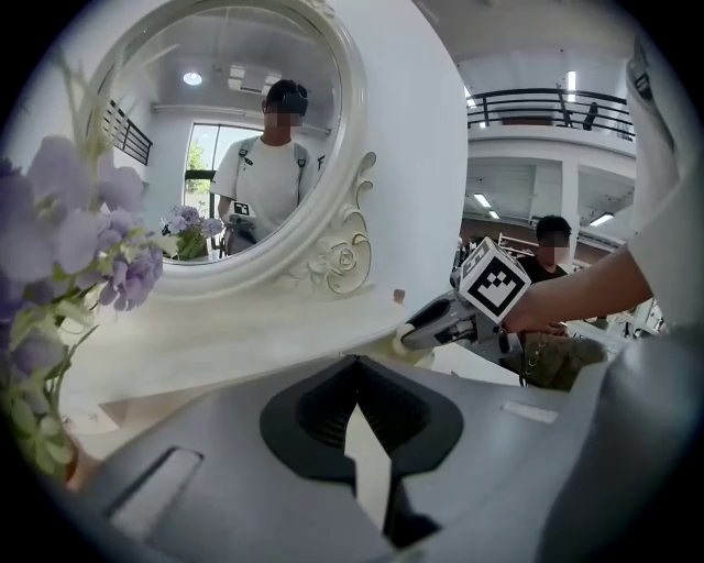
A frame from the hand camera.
[request] How much deeper does the spot at pixel (363, 163) sit in the image than the spot at pixel (316, 141)?
[reply] ~3.8 centimetres.
[request] How much deeper does the spot at pixel (437, 166) sit in the image than the spot at pixel (306, 147)?
[reply] ~26.6 centimetres.
[request] How much deeper does the spot at pixel (327, 239) sit in the image than the spot at pixel (321, 356)?
[reply] ~9.1 centimetres.
[request] Tell me the distance from the viewpoint to the spot at pixel (383, 322).
[reply] ~30.2 centimetres.
